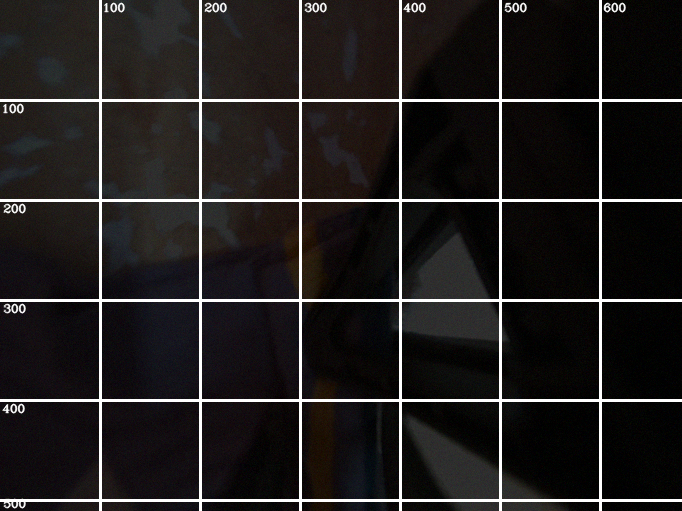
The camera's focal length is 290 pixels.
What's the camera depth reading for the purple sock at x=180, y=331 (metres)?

0.096

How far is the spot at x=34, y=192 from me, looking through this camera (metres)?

0.084

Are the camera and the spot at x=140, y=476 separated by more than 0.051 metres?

yes

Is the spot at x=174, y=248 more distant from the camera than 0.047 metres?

yes

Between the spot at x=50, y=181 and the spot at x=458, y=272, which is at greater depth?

spot at x=458, y=272

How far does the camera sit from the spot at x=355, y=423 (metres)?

0.091

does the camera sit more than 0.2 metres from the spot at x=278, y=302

no

